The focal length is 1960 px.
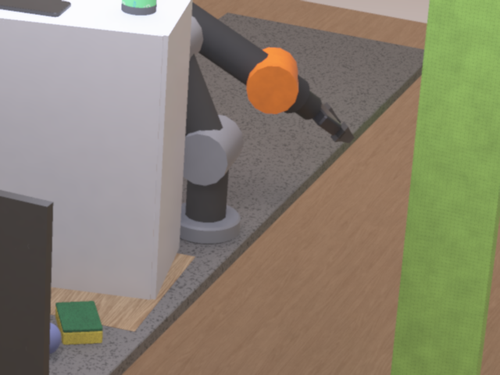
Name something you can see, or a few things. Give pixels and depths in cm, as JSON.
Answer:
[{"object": "sponge", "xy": [79, 323], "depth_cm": 339.4}]

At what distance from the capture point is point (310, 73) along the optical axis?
472.3cm

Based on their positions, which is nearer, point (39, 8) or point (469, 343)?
point (39, 8)

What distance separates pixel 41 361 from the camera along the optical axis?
3.008m

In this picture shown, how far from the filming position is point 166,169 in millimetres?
3513

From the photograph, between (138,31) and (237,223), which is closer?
(138,31)

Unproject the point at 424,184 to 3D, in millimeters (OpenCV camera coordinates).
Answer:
(419, -7, 4697)

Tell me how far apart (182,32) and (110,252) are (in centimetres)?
41.8

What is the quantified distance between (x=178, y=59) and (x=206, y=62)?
1254 mm

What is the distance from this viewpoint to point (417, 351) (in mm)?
4864

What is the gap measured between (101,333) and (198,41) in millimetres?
658

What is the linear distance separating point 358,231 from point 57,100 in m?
2.744

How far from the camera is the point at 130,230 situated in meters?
3.512

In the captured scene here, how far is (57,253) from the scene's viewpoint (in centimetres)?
355.3

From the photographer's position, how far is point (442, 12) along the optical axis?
14.847 feet

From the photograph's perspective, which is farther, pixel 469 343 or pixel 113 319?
pixel 469 343

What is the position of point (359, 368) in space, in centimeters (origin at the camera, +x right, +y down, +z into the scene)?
(29.5, 48.7, 526.4)

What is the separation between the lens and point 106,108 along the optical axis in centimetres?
342.8
